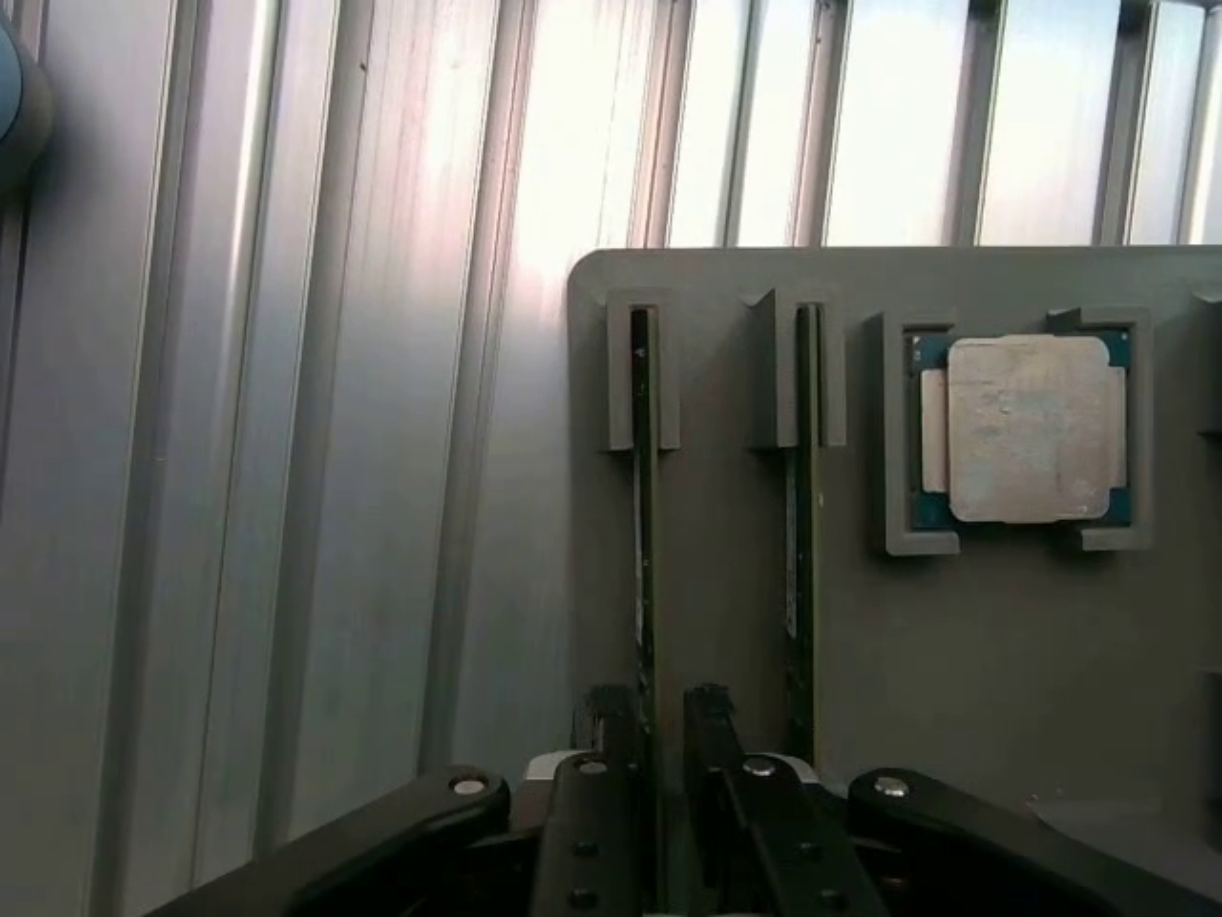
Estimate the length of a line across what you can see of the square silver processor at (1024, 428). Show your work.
True size ≈ 4.3 cm
Endpoints: (1024, 335), (1024, 522)
Apparent size = 522 - 335 = 187 px
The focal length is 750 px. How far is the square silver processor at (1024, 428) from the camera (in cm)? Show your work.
Depth = focal length × true size / apparent size = 750 × 4.3 / 187 = 17.2 cm
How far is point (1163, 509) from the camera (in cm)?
18.7
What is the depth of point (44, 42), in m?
0.186
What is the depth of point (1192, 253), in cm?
18.9
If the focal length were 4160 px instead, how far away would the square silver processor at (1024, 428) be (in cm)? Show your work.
Depth = focal length × true size / apparent size = 4160 × 4.3 / 187 = 95.7 cm
